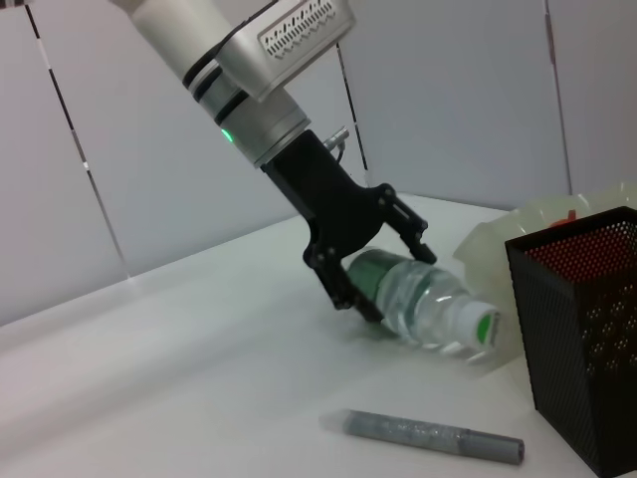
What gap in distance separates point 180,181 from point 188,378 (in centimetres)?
42.0

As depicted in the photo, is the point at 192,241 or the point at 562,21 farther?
the point at 192,241

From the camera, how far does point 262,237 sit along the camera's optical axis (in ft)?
2.91

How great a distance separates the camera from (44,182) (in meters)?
0.81

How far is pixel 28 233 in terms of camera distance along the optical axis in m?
0.81

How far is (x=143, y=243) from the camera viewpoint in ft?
2.87

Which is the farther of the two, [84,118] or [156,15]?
[84,118]

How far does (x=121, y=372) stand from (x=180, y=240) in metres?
0.35

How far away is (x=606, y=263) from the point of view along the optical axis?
0.35 m

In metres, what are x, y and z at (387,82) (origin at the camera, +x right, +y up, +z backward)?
(0.089, 0.224, -0.856)

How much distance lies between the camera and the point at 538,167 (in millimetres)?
665

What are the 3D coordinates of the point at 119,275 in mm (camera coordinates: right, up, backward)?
(-293, -50, -866)

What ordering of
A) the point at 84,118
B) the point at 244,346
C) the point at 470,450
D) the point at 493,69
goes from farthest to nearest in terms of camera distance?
the point at 84,118
the point at 493,69
the point at 244,346
the point at 470,450

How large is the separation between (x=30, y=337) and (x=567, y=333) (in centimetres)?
64.0

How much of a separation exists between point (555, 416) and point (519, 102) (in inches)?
16.06

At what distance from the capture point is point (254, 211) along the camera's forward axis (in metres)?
0.93

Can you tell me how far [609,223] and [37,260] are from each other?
2.390ft

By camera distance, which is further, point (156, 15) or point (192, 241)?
point (192, 241)

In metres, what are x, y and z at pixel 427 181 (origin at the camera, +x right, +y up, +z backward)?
(0.146, 0.083, -0.859)

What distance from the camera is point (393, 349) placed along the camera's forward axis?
48.5 centimetres

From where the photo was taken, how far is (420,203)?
2.784 ft

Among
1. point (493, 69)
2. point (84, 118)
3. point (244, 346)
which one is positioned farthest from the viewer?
point (84, 118)

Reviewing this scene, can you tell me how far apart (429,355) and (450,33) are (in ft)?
1.37
